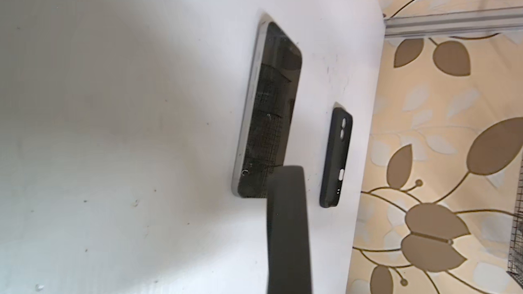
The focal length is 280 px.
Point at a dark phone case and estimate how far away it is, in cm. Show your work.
Pixel: (341, 127)
Edges: (328, 206), (343, 109)
Span in pixels = sqrt((343 - 328)^2 + (206 - 109)^2) = 98 px
True span ≈ 15.2 cm
Depth = focal length * true span / span in pixels = 280 * 15.2 / 98 = 43.4 cm
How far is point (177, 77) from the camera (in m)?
0.172
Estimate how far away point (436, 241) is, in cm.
65.3
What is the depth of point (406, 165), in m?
0.693
